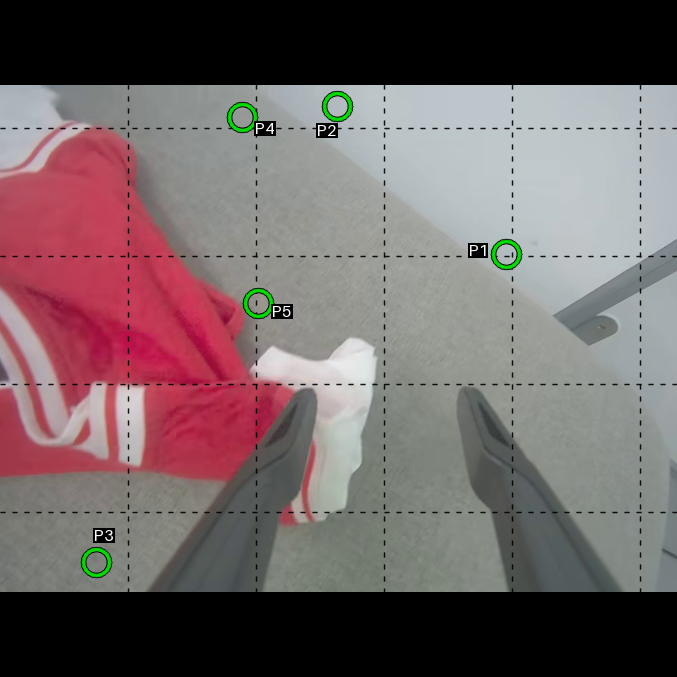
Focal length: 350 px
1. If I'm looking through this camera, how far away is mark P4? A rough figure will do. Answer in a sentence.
The camera's distance to mark P4 comes out to 31 centimetres.
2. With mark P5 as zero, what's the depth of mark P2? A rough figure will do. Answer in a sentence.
Measured from the camera, mark P2 sits behind mark P5 by 12 centimetres.
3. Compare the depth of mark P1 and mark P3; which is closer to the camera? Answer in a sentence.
From the camera's viewpoint, the closer of mark P1 and mark P3 is mark P3.
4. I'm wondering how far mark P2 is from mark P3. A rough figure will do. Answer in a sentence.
distance from mark P3 to mark P2 is roughly 43 centimetres
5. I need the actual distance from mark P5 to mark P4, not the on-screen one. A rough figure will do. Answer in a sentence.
The distance separating mark P5 and mark P4 is roughly 19 centimetres.
